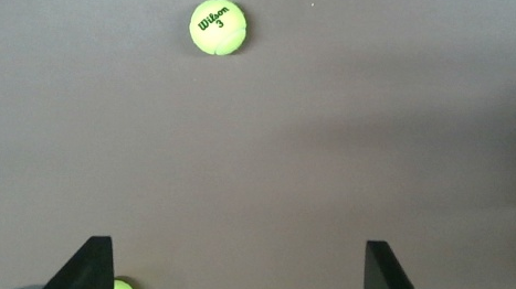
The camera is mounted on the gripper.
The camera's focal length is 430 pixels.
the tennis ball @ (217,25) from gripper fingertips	15 inches
